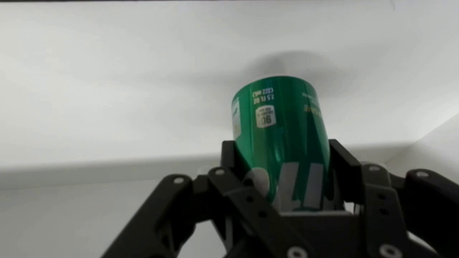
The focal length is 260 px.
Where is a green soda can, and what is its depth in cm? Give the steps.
Location: (281, 143)
Edge pixels: (242, 157), (326, 135)
Span in pixels = sqrt((326 - 242)^2 + (157 - 135)^2) = 87 px
True span ≈ 4.8 cm
Depth = focal length * true span / span in pixels = 260 * 4.8 / 87 = 14.3 cm
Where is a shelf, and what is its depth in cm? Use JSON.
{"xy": [125, 90], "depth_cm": 23.9}
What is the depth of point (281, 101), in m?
0.14
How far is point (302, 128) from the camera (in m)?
0.14
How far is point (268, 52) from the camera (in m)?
0.21
